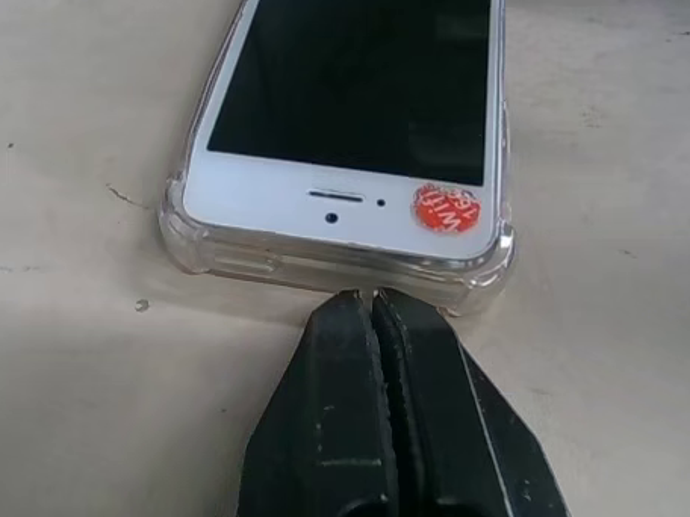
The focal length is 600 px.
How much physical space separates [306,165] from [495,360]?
0.151ft

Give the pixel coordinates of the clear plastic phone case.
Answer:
[179, 233]

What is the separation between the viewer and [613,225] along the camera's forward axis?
0.116 metres

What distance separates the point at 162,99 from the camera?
0.414ft

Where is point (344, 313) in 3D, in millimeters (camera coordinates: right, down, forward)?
(0, 9, 92)

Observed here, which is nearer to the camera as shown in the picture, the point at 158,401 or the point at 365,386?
the point at 365,386

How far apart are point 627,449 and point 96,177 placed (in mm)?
105

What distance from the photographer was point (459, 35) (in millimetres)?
124

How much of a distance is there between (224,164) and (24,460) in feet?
0.186

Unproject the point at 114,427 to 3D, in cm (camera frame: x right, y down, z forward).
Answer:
(-3.5, 2.6, 8.9)

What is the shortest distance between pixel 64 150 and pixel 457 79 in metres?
0.079

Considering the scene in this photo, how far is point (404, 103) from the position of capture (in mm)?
114

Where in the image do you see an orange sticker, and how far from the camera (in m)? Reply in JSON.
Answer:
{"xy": [444, 209], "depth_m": 0.101}

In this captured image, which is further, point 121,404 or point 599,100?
point 599,100

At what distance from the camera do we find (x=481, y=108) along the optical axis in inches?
4.50

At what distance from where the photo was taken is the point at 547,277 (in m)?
0.109

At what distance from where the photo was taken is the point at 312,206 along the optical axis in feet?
0.326

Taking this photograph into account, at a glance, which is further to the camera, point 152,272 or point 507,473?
point 152,272

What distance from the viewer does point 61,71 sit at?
0.129m
